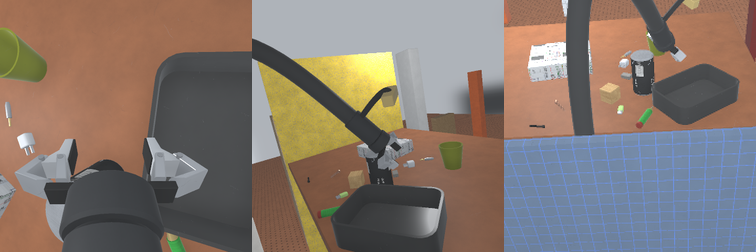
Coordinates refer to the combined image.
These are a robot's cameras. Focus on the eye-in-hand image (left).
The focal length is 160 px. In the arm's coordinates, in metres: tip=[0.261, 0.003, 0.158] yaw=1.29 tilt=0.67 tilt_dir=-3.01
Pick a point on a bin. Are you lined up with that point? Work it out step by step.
Bin: at (243, 144)
Spot straight below the gripper: (131, 137)
Error right in the picture ≈ 0.148 m
Error up in the picture ≈ -0.009 m
Picture right, in the arm's axes = (cos(yaw), sin(yaw)) = (cos(1.29), sin(1.29)) = (0.277, 0.961)
Picture up, in the arm's axes = (-sin(yaw), cos(yaw)) = (-0.961, 0.277)
Move = error right × picture right + error up × picture up = 0.148 × (0.277, 0.961) + (-0.009) × (-0.961, 0.277) = (0.050, 0.140) m
Target = tip + move = (0.261, 0.003) + (0.050, 0.140) = (0.311, 0.143) m
Distance to move = √(0.050² + 0.140²) = 0.149 m
Lined up (within 0.02 m)? 0.149 ≥ 0.02, so no
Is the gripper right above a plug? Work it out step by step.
Plug: at (27, 142)
Spot straight below the gripper: (131, 137)
Error right in the picture ≈ -0.194 m
Error up in the picture ≈ -0.008 m
Picture right, in the arm's axes = (cos(yaw), sin(yaw)) = (cos(1.29), sin(1.29)) = (0.277, 0.961)
Picture up, in the arm's axes = (-sin(yaw), cos(yaw)) = (-0.961, 0.277)
Move = error right × picture right + error up × picture up = -0.194 × (0.277, 0.961) + (-0.008) × (-0.961, 0.277) = (-0.046, -0.189) m
Target = tip + move = (0.261, 0.003) + (-0.046, -0.189) = (0.215, -0.186) m
Distance to move = √((-0.046)² + (-0.189)²) = 0.195 m
Lined up (within 0.02 m)? 0.195 ≥ 0.02, so no
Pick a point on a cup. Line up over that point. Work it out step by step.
Cup: at (5, 56)
Spot straight below the gripper: (131, 137)
Error right in the picture ≈ -0.217 m
Error up in the picture ≈ 0.149 m
Picture right, in the arm's axes = (cos(yaw), sin(yaw)) = (cos(1.29), sin(1.29)) = (0.277, 0.961)
Picture up, in the arm's axes = (-sin(yaw), cos(yaw)) = (-0.961, 0.277)
Move = error right × picture right + error up × picture up = -0.217 × (0.277, 0.961) + 0.149 × (-0.961, 0.277) = (-0.203, -0.167) m
Target = tip + move = (0.261, 0.003) + (-0.203, -0.167) = (0.058, -0.164) m
Distance to move = √((-0.203)² + (-0.167)²) = 0.263 m
Lined up already (within 0.02 m)? 0.263 ≥ 0.02, so no
